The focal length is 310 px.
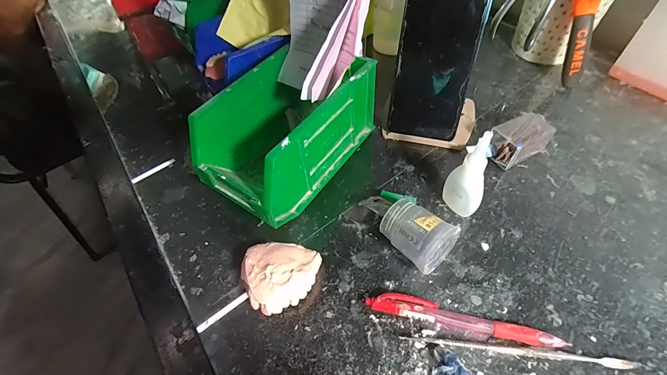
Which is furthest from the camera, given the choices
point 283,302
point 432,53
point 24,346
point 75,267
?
point 75,267

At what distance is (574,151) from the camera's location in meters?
0.324

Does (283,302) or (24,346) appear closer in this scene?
(283,302)

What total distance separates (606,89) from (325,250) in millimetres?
389

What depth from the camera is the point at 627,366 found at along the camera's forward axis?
208 mm

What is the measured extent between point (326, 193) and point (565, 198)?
0.226 metres

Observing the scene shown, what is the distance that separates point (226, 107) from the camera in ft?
0.933

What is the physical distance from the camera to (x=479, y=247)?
26.9cm

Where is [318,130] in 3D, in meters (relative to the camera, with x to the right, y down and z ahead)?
(-0.013, -0.050, 0.273)

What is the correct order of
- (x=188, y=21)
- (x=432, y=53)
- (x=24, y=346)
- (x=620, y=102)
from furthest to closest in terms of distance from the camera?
(x=24, y=346) > (x=188, y=21) > (x=620, y=102) > (x=432, y=53)

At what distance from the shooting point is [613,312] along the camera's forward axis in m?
0.231

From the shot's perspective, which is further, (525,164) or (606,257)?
(525,164)

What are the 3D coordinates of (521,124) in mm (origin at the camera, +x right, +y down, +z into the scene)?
(190, -63, 314)

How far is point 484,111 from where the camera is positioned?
0.369 metres

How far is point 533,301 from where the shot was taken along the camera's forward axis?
241 millimetres

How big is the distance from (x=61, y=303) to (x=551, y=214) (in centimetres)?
159.8

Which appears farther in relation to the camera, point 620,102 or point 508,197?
point 620,102

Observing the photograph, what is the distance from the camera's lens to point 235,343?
238 mm

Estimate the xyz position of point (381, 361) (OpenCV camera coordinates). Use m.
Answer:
(0.035, 0.125, 0.223)

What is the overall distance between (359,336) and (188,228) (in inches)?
7.49

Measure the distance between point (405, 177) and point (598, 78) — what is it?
291 millimetres

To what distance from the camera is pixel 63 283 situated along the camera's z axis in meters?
1.233

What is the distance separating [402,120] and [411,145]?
0.031 m
